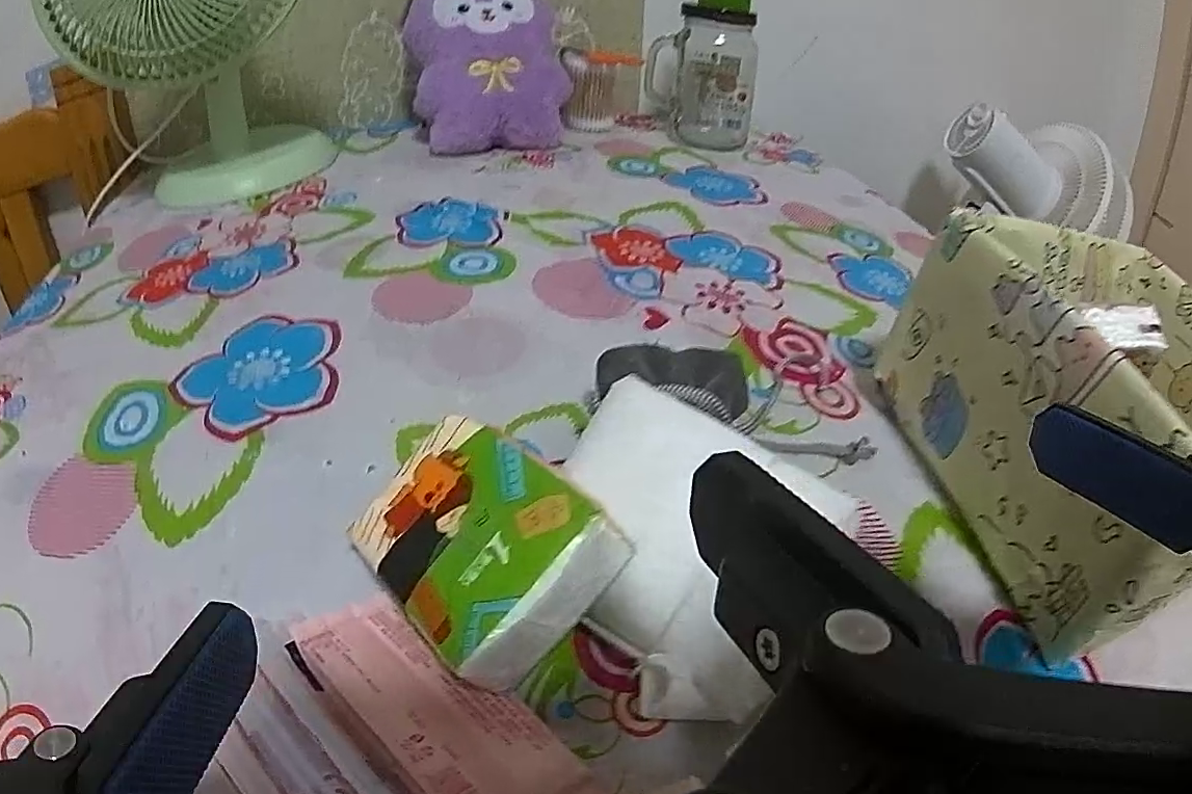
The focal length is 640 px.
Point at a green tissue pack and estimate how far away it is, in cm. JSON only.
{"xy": [501, 548], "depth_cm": 15.9}
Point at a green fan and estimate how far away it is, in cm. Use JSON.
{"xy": [179, 2], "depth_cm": 32.6}
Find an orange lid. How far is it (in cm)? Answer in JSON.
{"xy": [614, 60], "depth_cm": 53.2}
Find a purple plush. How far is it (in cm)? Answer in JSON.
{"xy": [485, 59], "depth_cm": 49.1}
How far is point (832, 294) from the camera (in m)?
0.347
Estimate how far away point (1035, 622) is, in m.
0.166
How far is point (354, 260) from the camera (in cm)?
37.4
